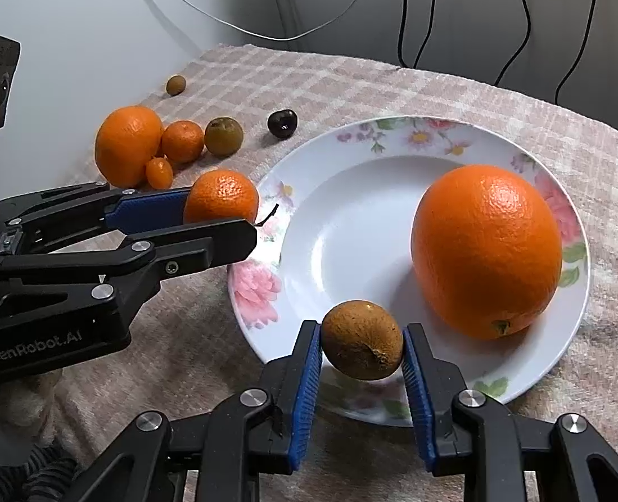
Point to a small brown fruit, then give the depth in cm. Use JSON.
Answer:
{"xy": [362, 340], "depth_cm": 10.6}

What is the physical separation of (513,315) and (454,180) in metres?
0.058

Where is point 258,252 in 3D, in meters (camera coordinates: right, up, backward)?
(-0.026, -0.001, -0.177)

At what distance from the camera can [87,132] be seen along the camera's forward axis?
0.386 m

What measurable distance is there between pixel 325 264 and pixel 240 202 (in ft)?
0.213

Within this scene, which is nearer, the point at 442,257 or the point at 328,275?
the point at 442,257

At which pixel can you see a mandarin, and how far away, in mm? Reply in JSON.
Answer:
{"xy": [222, 197], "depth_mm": 140}

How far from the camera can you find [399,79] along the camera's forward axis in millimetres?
294

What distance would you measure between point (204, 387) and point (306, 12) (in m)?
0.574

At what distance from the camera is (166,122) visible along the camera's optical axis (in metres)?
0.353

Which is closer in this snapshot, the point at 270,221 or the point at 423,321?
the point at 423,321

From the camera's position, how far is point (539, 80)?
324 mm

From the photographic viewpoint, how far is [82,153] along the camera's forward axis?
1.254 feet

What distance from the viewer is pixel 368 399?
0.120 metres

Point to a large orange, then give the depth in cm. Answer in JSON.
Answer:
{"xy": [488, 250], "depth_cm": 10.7}

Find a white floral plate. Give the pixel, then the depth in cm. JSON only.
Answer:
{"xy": [333, 239], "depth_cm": 19.6}

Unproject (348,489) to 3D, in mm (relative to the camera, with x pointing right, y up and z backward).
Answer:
(13, -103, -123)

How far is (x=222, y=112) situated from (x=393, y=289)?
26.2 cm

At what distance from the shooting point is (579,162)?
191mm

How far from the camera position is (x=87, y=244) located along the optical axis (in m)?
0.264
